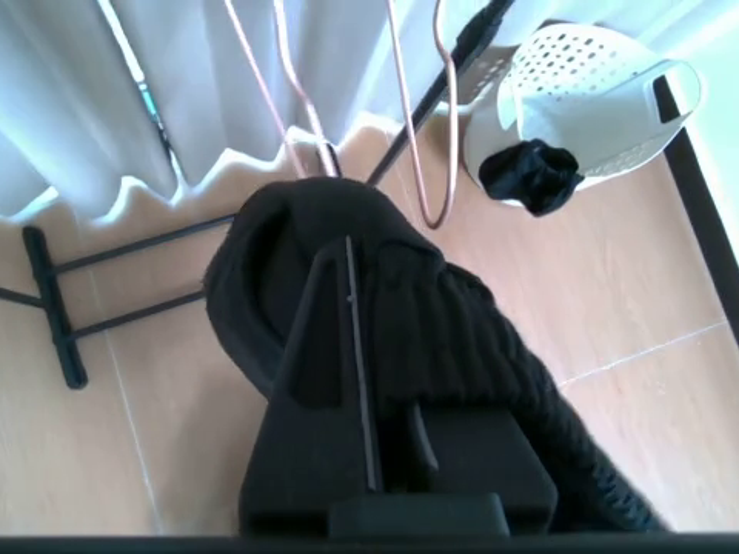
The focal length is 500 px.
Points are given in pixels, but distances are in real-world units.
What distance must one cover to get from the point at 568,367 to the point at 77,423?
4.182ft

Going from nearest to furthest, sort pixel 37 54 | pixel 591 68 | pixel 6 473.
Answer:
pixel 37 54 < pixel 6 473 < pixel 591 68

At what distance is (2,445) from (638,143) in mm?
1666

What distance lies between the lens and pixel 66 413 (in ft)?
3.72

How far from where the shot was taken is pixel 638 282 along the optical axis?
1.54 m

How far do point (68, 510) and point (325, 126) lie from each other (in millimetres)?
1089

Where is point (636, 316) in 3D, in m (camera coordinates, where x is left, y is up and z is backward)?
(-0.762, -0.112, -1.523)

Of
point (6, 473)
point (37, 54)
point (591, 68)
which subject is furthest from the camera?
point (591, 68)

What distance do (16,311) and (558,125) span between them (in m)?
1.53

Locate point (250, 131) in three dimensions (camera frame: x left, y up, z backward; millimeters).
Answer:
(277, 334, -1144)

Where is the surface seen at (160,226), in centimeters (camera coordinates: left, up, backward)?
(54.1, 13.0, -126.7)

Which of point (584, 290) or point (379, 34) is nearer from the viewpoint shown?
point (379, 34)

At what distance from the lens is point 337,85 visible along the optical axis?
1068mm

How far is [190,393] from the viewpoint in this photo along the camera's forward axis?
1205 millimetres

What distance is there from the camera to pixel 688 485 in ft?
4.80

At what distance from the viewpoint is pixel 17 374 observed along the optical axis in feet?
3.69

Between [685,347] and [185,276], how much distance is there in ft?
4.67

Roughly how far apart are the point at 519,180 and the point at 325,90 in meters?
0.48

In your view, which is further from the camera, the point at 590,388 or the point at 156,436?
the point at 590,388

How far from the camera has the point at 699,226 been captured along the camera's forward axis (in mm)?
1592

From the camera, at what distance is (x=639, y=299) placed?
1.53 metres

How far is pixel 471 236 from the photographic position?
1.45 meters

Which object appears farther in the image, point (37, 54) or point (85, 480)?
point (85, 480)
